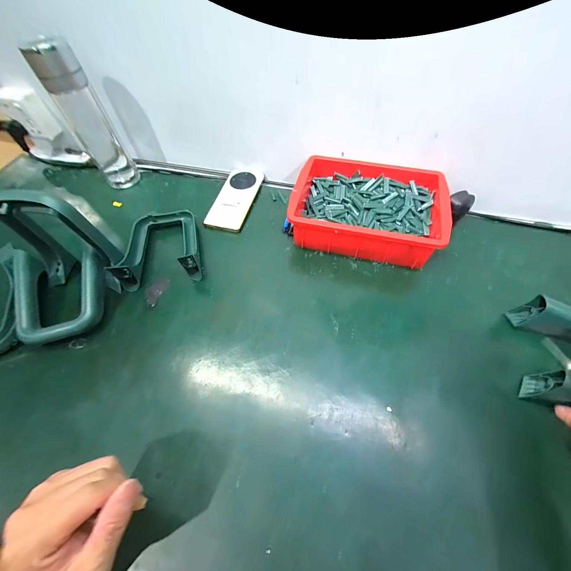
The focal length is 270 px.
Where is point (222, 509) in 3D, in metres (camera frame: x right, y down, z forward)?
(-0.067, 0.239, 0.284)

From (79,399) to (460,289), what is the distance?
56.9cm

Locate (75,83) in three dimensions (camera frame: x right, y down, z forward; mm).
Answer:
(-353, -338, 446)

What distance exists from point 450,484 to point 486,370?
0.15 metres

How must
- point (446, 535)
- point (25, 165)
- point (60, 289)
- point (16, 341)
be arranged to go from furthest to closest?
point (25, 165)
point (60, 289)
point (16, 341)
point (446, 535)

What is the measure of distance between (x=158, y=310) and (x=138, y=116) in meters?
0.42

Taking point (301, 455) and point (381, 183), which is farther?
point (381, 183)

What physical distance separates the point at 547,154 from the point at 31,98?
39.38 inches

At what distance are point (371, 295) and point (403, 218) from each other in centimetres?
16.2

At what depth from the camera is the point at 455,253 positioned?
46.3 cm

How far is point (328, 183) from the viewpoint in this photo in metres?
0.53

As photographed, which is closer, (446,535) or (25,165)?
(446,535)

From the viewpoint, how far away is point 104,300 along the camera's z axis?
409 millimetres

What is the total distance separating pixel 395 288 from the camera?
426 millimetres

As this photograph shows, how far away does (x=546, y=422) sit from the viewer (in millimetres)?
317

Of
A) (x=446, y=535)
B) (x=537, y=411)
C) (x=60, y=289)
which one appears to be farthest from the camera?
(x=60, y=289)

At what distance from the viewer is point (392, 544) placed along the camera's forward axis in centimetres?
26.3

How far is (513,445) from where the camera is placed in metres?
0.31

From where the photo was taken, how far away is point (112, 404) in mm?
343

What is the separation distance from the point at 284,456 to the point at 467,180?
0.56 metres

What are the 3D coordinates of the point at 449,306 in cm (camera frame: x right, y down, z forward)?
(24.9, 3.1, 40.5)

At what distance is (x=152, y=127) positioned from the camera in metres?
0.56
